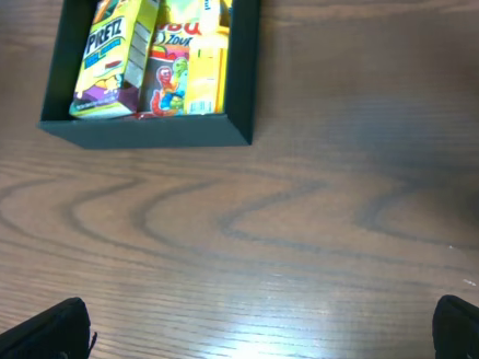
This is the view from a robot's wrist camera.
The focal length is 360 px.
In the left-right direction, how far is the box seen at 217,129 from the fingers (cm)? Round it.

left by 4

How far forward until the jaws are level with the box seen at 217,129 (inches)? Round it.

10

